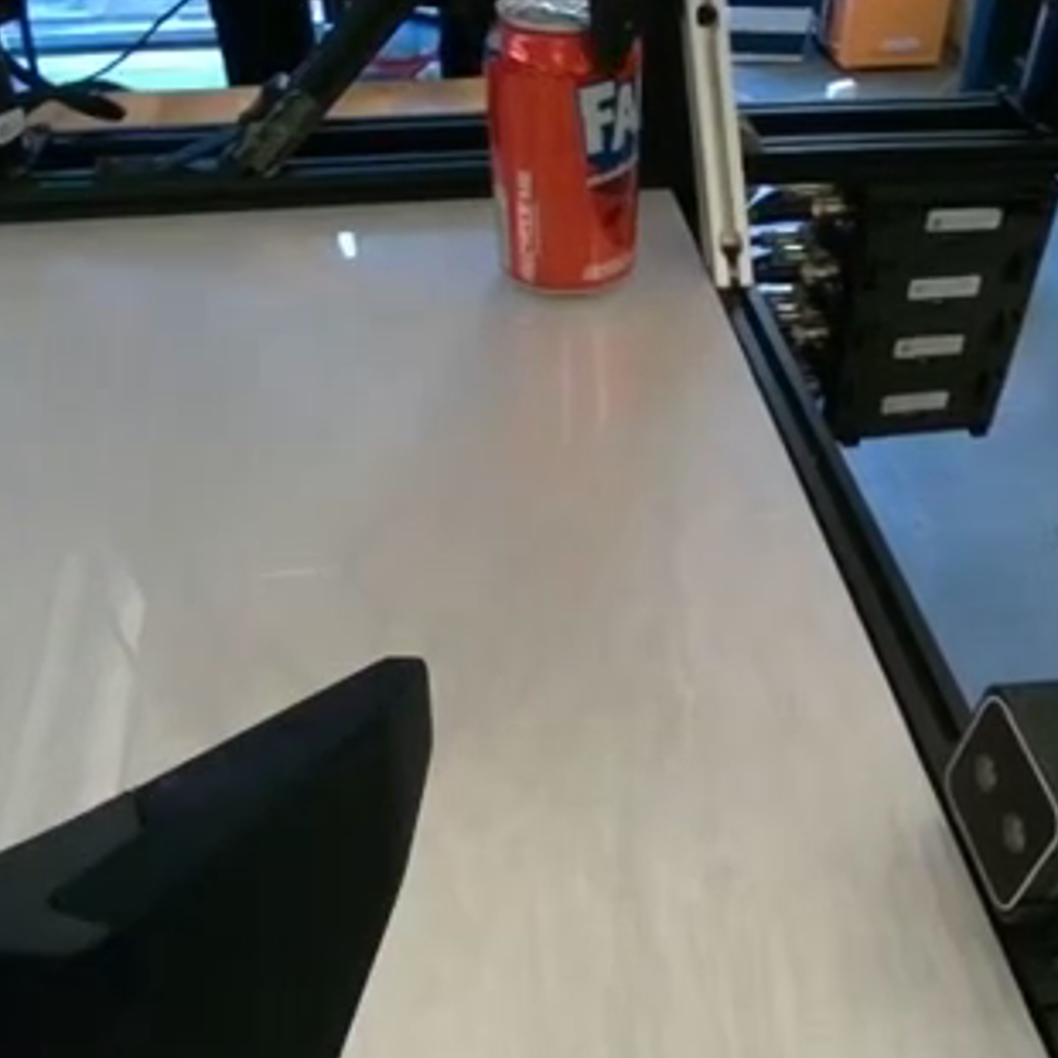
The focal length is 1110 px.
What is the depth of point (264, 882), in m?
0.074
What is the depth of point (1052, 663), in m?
1.457
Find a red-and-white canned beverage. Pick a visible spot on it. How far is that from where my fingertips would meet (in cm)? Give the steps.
Where the fingertips would meet: pixel (754, 716), depth ≈ 11.0 cm
Red-and-white canned beverage: pixel (561, 107), depth ≈ 46.7 cm
Forward = object depth - fingertip depth = 46.7 - 11.0 = 35.7 cm
Right of the fingertips ≈ -4.8 cm
Down from the fingertips ≈ -19.5 cm
Straight-line distance = sqrt(forward^2 + right^2 + down^2) = sqrt(35.7^2 + (-4.8)^2 + (-19.5)^2) = 41.0 cm
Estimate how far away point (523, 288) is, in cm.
52.5
